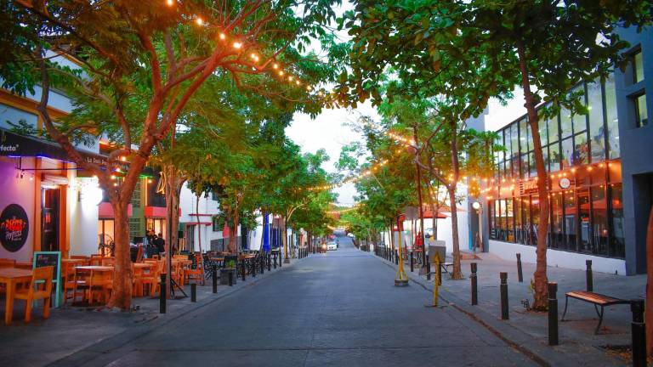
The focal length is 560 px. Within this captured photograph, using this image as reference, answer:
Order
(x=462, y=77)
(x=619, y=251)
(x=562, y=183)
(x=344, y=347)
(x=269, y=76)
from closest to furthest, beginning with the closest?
(x=344, y=347) < (x=462, y=77) < (x=269, y=76) < (x=619, y=251) < (x=562, y=183)

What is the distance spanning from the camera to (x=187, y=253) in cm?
2570

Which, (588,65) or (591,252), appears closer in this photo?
(588,65)

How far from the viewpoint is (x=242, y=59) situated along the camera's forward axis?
1425 centimetres

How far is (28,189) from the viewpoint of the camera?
16.9 m

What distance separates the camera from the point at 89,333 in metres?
10.0

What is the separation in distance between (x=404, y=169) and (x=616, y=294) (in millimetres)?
15486

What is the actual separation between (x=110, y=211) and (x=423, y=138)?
655 inches

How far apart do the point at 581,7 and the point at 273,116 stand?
9.63 m

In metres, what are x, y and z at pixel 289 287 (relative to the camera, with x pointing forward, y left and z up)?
(20.17, 1.34, -3.77)

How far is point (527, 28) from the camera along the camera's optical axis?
9.62 meters

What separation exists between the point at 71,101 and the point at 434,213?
18692 millimetres

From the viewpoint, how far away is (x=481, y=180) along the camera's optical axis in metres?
38.3

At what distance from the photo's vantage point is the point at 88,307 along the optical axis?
1299 centimetres

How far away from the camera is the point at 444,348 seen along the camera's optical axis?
28.8 ft

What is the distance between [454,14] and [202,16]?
5.96 meters

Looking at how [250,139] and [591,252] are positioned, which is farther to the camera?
[591,252]

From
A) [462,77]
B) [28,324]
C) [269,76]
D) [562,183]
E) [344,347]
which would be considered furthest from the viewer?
[562,183]

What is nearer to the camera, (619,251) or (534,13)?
(534,13)

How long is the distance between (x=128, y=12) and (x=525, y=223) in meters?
25.4

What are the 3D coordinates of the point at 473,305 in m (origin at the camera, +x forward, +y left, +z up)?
(13.41, -3.53, -2.94)

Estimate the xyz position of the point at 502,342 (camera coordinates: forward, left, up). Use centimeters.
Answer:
(918, -289, -263)

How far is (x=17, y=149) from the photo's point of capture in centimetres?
1338
